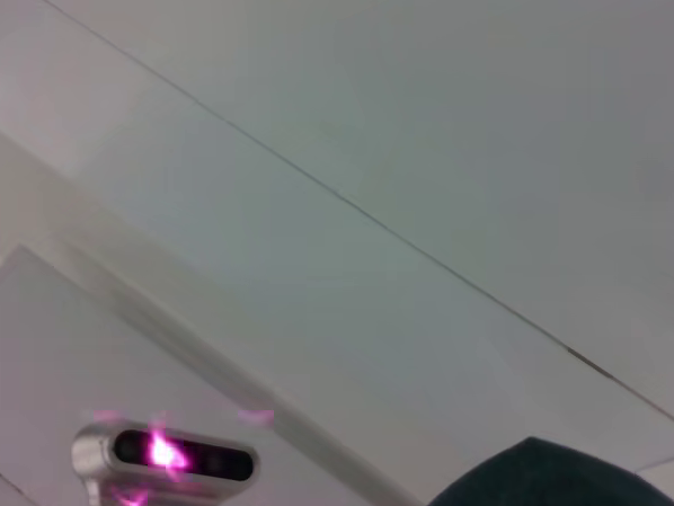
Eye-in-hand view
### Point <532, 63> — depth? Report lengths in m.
about 0.384 m

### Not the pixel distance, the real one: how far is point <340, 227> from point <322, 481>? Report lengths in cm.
about 59.1 cm

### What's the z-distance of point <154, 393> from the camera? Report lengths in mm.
about 1195 mm

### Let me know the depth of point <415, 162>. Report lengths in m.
about 0.496 m

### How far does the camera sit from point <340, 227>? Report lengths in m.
about 0.615 m

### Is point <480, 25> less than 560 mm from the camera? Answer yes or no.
yes

